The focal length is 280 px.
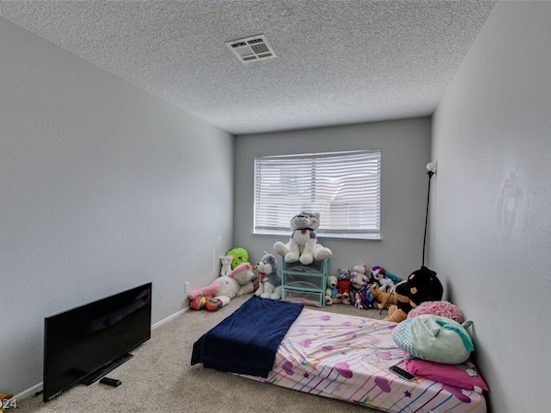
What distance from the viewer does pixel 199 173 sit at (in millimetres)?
3590

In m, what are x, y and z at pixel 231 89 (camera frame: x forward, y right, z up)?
(2.71, -0.44, 1.14)

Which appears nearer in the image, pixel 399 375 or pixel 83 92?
pixel 399 375

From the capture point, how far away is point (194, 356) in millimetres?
2162

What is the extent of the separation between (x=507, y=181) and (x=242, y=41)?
5.77ft

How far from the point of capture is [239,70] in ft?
7.61

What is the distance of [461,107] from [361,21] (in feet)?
3.50

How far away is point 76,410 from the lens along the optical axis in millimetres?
1700

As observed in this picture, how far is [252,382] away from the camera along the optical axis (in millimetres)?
2041

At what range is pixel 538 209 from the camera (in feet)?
3.59

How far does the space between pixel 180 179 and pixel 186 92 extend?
98cm

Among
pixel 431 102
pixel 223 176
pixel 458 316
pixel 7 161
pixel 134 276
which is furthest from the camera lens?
pixel 223 176

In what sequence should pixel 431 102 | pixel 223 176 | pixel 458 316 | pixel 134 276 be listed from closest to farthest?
pixel 458 316, pixel 134 276, pixel 431 102, pixel 223 176

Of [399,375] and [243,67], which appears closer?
[399,375]

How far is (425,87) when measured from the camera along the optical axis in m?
2.70

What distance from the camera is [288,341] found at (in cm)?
217

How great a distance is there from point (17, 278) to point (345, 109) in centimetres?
332

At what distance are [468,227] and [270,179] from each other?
9.43 ft

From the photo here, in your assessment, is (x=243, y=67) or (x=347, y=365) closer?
(x=347, y=365)

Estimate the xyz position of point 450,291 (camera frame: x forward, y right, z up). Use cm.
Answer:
(239, 147, -71)

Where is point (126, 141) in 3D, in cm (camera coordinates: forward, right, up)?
(251, -137, 60)

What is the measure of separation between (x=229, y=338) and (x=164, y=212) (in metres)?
1.55

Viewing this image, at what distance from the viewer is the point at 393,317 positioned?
2.76m
